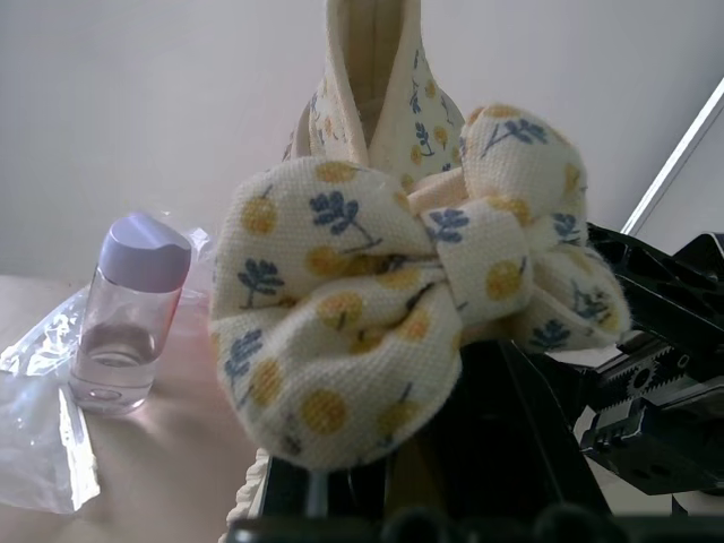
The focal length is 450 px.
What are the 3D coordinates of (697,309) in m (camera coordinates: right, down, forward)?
(0.083, 0.009, 0.108)

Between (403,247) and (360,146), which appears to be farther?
(360,146)

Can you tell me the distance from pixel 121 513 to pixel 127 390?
63 mm

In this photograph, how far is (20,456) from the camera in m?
0.203

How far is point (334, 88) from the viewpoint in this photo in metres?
0.093

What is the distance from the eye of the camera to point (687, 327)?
4.24 inches

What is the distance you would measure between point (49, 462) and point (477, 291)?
24.4cm

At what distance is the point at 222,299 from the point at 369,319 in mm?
20

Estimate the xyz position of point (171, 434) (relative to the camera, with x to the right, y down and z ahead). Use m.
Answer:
(-0.121, 0.103, 0.279)

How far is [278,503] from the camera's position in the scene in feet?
0.203

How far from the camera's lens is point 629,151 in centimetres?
74.7

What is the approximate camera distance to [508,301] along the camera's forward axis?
58 mm

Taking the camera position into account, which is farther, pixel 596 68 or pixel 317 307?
pixel 596 68

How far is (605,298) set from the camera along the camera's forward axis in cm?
5.9

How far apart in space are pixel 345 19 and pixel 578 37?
674mm

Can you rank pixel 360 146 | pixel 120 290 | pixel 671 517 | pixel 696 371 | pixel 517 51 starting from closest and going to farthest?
pixel 671 517 → pixel 360 146 → pixel 696 371 → pixel 120 290 → pixel 517 51

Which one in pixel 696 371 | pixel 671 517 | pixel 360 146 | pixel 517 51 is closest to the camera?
pixel 671 517

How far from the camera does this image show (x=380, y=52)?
102mm

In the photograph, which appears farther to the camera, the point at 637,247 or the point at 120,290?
the point at 120,290

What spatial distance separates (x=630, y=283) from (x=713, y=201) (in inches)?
30.36

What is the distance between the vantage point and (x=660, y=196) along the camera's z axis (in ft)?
2.472

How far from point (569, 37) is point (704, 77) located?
10.70 inches

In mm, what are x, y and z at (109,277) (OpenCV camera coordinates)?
(-137, 3, 239)
